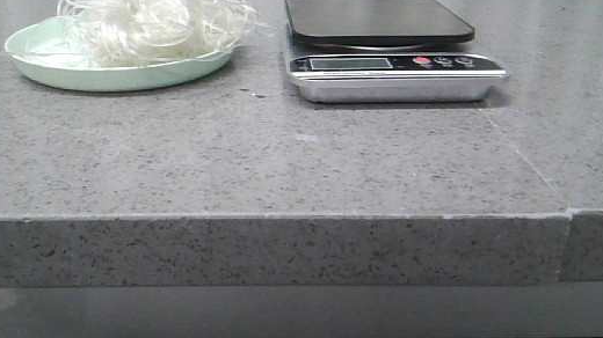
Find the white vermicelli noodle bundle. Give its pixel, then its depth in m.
(179, 5), 0.396 m
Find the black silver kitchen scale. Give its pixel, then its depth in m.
(346, 49), 0.420 m
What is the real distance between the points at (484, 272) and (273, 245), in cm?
10.1
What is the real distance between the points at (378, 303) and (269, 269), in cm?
7.1
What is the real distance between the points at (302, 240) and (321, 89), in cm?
12.8
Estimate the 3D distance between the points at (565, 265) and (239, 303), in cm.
16.1
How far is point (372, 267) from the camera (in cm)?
26.8
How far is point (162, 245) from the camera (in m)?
0.263
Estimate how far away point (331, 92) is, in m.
0.364
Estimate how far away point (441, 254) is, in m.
0.266
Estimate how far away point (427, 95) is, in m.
0.370
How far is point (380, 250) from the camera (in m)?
0.264
